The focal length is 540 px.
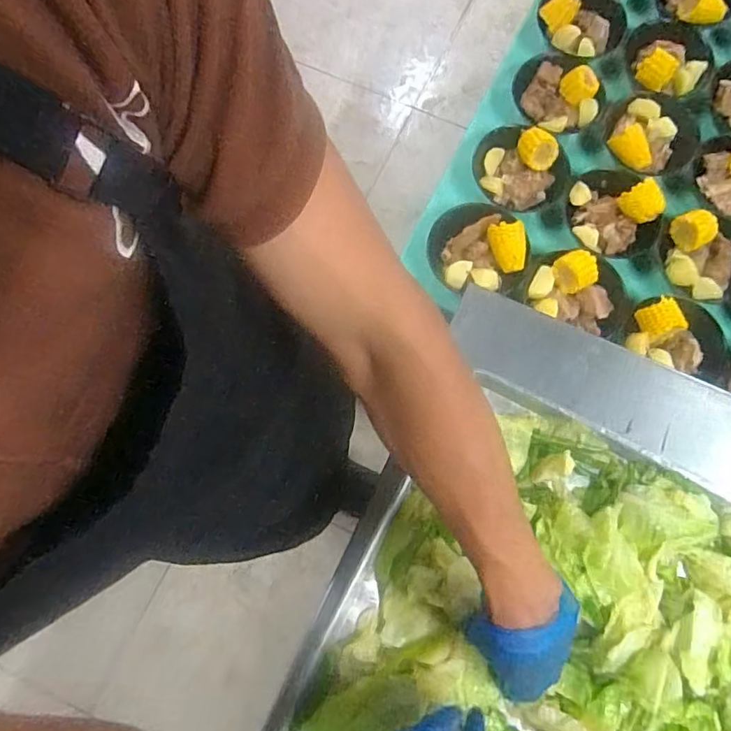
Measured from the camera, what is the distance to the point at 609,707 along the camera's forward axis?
0.503 metres

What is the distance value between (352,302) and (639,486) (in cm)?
41.7

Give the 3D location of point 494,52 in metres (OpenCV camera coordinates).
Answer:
(0.392, -0.940, 1.562)

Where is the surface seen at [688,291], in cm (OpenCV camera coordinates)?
(45.3, -10.4, 71.3)

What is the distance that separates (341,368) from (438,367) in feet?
0.197

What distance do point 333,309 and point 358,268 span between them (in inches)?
1.06

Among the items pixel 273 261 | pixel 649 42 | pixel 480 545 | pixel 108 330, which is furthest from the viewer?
pixel 649 42

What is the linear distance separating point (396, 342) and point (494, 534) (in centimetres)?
15.7

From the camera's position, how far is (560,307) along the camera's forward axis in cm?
70.3

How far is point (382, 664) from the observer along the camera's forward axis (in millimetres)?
534

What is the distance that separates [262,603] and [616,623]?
1.053 meters

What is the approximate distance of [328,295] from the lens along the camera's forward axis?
0.283 meters

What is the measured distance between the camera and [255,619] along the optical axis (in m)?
1.368

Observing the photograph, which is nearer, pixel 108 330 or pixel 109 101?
pixel 109 101

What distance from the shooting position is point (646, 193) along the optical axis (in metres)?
0.700

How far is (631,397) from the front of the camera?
589mm

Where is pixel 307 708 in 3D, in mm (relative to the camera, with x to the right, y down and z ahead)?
(-50, 314, 522)

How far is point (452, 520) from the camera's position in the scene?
0.376m

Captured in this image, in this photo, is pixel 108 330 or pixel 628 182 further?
pixel 628 182

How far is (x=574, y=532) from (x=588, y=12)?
78.2cm

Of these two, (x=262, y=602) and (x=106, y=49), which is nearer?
(x=106, y=49)

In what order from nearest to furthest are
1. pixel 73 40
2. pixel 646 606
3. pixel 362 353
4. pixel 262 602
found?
pixel 73 40 < pixel 362 353 < pixel 646 606 < pixel 262 602

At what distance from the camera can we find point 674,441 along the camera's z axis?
0.584 meters
